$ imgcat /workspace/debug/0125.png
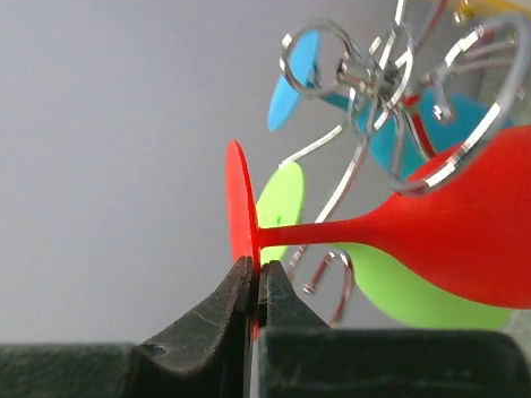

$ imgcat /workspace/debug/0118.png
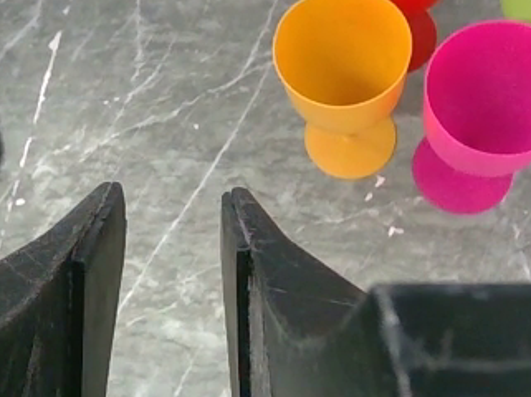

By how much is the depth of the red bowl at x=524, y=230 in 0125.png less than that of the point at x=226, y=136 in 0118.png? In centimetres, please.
41 centimeters

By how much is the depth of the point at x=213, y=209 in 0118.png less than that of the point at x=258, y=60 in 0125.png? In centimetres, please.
10 centimeters

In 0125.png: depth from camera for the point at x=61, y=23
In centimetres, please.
60 centimeters

